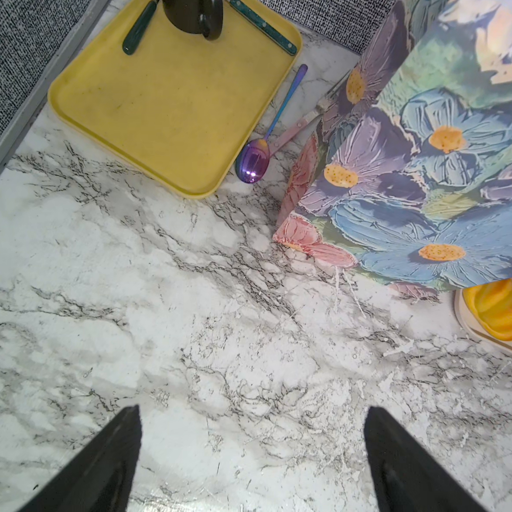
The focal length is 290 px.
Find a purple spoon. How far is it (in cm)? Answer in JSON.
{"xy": [253, 158], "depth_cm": 36.3}
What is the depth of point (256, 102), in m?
0.400
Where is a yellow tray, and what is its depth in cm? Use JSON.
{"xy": [174, 101], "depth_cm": 37.3}
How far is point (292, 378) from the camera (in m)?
0.327
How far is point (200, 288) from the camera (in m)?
0.329
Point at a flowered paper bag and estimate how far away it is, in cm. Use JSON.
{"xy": [477, 170], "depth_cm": 17.8}
